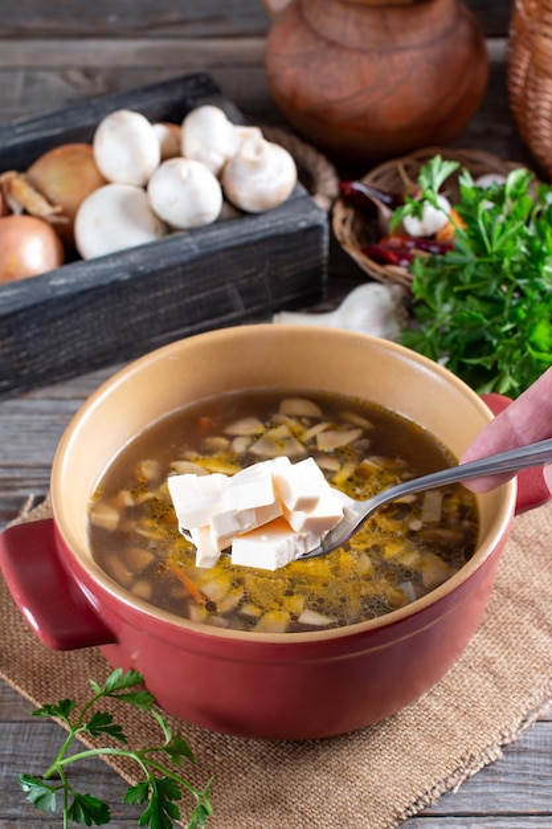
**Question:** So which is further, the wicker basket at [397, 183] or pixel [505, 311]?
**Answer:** It would be the wicker basket at [397, 183].

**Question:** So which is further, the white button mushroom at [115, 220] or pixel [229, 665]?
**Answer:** It would be the white button mushroom at [115, 220].

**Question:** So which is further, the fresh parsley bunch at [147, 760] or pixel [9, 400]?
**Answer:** It would be pixel [9, 400].

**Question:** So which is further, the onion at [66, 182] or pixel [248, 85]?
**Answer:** It would be pixel [248, 85].

